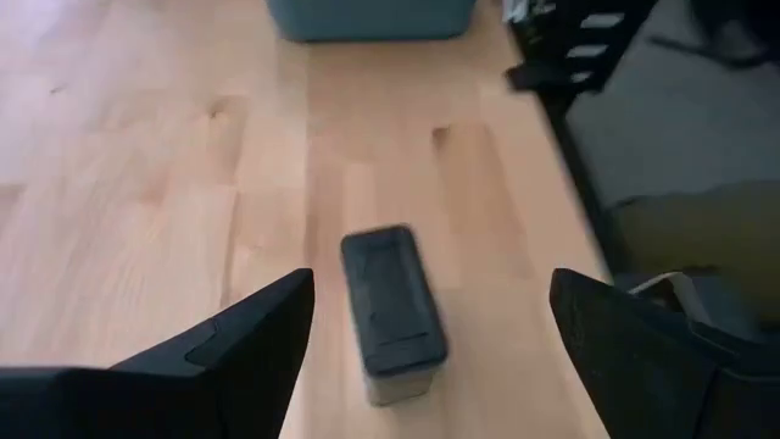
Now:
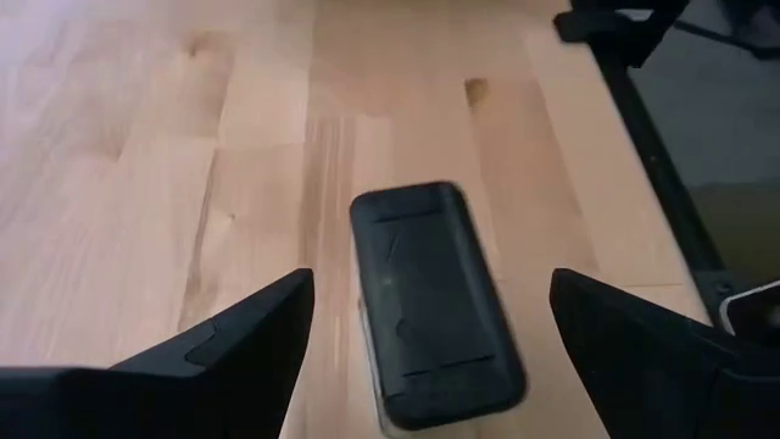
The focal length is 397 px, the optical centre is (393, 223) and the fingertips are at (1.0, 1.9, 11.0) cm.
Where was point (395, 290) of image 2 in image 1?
[368, 296]
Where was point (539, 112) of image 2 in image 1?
[491, 154]
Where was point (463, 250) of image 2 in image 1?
[411, 268]
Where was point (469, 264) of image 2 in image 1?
[415, 276]
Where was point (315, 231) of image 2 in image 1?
[316, 257]
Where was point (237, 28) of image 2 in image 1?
[247, 92]
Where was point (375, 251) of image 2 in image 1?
[357, 273]
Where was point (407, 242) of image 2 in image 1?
[376, 265]
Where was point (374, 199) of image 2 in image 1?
[356, 238]
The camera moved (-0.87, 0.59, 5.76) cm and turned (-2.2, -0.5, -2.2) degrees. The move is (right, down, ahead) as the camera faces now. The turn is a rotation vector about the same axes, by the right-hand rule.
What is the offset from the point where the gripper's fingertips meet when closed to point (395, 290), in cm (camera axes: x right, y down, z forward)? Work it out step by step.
Same point in image 1: (368, 296)
Lens distortion: small
Without the rotation = (368, 296) rotated by (2.2, 0.5, 2.2) degrees = (369, 279)
Disparity in x = 369 - 395 = -26 px
Pixels from centre = 369 - 393 = -24 px
Depth = (focal length · move right - pixels from centre · move ahead) / disparity = (397 · (-0.87) - (-24) · 5.76) / (-26) = (-345.39 - (-138.24)) / (-26) = -207.15 / (-26) = 8.0 cm
Right of the camera = (x - centre x) · depth / focal length = (395 - 393) · 8.0 / 397 = 0.0 cm
Down from the camera = (y - centre y) · depth / focal length = (290 - 223) · 8.0 / 397 = 1.4 cm
Offset = (right, down, depth) - fingertips = (0.0, 1.4, 8.0) - (1.0, 1.9, 11.0) = (-1.0, -0.5, -3.0) cm
Between the fingers? maybe
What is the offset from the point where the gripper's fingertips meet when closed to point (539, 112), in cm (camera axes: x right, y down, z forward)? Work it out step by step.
Same point in image 1: (491, 154)
Lens distortion: small
Without the rotation = (491, 154) rotated by (2.2, 0.5, 2.2) degrees = (498, 142)
Disparity in x = 498 - 539 = -41 px
Pixels from centre = 498 - 393 = 105 px
Depth = (focal length · move right - pixels from centre · move ahead) / disparity = (397 · (-0.87) - 105 · 5.76) / (-41) = (-345.39 - 604.8) / (-41) = -950.19 / (-41) = 23.2 cm
Right of the camera = (x - centre x) · depth / focal length = (539 - 393) · 23.2 / 397 = 8.5 cm
Down from the camera = (y - centre y) · depth / focal length = (112 - 223) · 23.2 / 397 = -6.5 cm
Offset = (right, down, depth) - fingertips = (8.5, -6.5, 23.2) - (1.0, 1.9, 11.0) = (7.5, -8.4, 12.2) cm
Between the fingers? no
